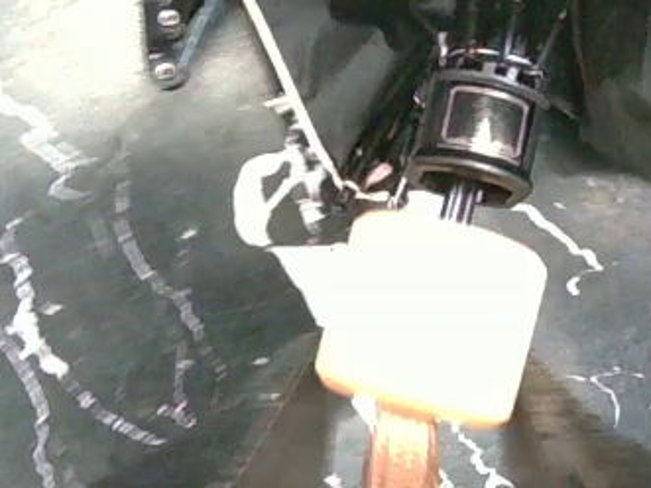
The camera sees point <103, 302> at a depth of 8 in.
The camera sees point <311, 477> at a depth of 5 in.
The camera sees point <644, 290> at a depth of 8 in.
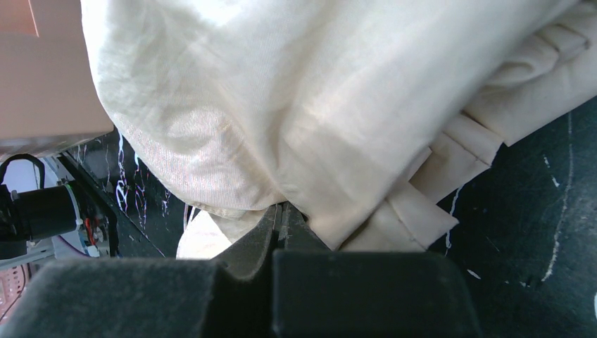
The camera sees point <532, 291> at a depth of 4 in.
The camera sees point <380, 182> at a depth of 4 in.
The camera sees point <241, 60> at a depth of 4 in.
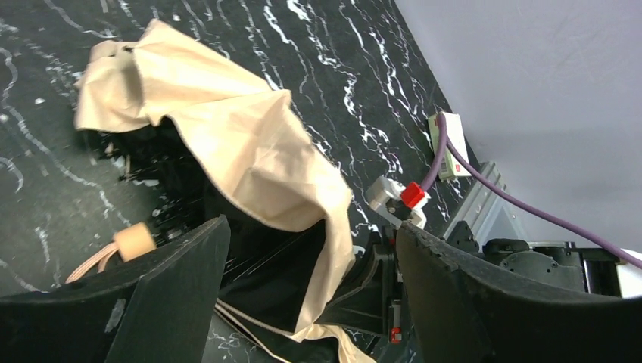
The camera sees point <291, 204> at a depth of 7 in.
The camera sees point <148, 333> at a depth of 3 in.
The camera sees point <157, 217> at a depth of 12 in.
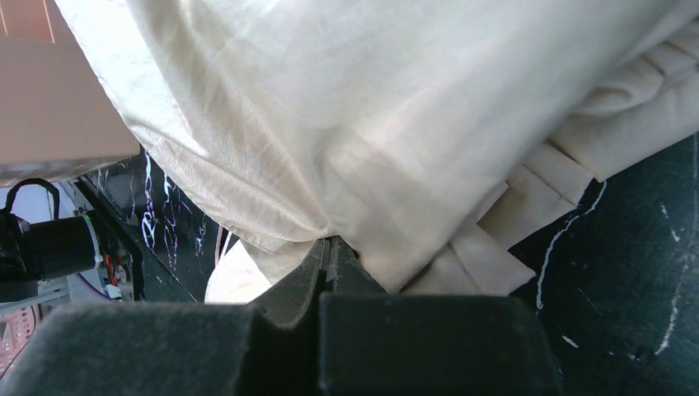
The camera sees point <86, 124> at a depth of 11 in.
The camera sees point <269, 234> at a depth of 6 in.
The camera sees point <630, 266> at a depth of 3 in.
